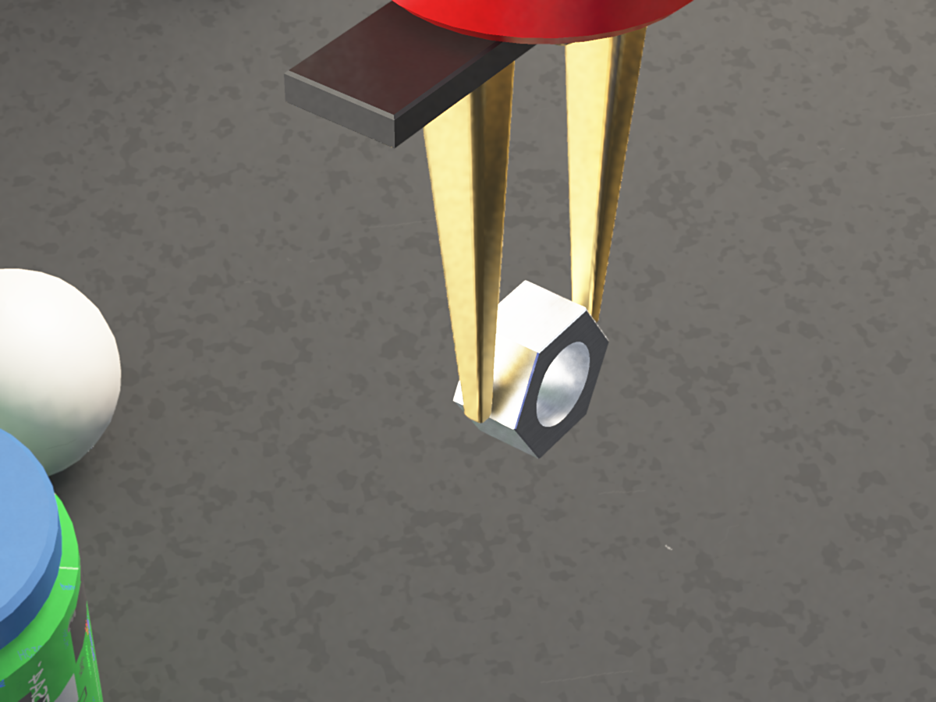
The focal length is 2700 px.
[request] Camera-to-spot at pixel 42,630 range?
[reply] 70.6 centimeters.
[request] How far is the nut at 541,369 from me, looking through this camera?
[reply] 47.7 centimeters.
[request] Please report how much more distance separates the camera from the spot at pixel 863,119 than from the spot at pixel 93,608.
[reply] 14.3 centimeters.
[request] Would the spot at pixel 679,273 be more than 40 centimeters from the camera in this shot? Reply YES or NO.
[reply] YES.
